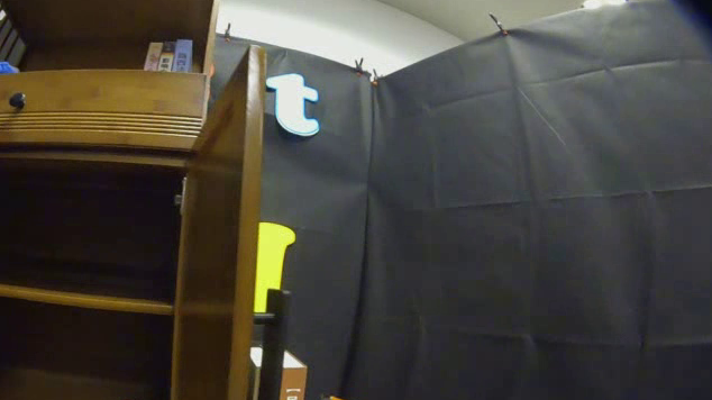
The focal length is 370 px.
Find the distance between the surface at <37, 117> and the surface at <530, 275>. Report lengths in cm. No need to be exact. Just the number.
107

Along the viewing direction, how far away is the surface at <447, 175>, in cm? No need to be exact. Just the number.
111

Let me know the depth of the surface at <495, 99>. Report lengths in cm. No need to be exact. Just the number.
104

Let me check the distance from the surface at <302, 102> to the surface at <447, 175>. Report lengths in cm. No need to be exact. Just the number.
58

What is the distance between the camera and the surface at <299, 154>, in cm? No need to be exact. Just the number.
122

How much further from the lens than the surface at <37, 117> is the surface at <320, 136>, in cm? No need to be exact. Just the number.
94

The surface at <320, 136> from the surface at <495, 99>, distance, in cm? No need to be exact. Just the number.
64

